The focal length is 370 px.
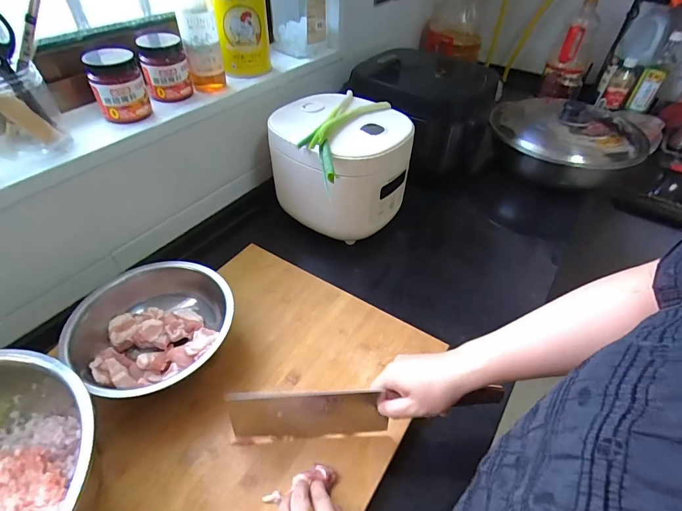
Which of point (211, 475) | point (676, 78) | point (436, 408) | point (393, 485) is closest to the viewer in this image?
point (436, 408)

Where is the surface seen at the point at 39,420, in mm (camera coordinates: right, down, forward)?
(-340, 186, 420)

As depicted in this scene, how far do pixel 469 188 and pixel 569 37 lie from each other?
25.73 inches

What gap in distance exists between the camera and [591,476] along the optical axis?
162 mm

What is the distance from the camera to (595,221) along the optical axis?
2.754 feet

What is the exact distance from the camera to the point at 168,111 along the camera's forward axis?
1.870ft

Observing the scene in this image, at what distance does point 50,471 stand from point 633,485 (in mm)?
481

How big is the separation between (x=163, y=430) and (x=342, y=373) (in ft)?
0.747

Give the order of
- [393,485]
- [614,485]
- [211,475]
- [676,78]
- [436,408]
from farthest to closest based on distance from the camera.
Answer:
[676,78] > [393,485] > [211,475] > [436,408] > [614,485]

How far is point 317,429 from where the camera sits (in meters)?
0.443

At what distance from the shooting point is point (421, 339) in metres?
0.539

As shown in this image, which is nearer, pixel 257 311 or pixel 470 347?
pixel 470 347

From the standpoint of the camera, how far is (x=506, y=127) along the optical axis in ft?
2.716

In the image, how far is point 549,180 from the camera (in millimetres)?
827

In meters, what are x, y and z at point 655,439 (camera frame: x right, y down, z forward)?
(0.129, 0.075, 0.152)

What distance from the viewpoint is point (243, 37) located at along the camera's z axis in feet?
2.141

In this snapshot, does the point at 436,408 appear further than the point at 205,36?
No

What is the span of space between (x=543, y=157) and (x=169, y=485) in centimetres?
82.1

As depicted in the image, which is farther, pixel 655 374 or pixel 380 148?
pixel 380 148

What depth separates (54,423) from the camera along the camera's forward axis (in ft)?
1.351

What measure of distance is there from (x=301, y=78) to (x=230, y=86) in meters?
0.156

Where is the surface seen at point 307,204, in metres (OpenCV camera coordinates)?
(-0.058, -0.090, 0.655)

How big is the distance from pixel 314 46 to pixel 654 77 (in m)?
0.931
